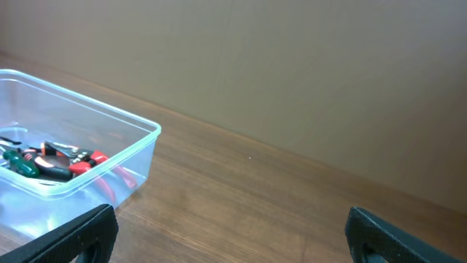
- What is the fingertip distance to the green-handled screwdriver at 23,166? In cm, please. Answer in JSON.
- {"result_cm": 36.5}
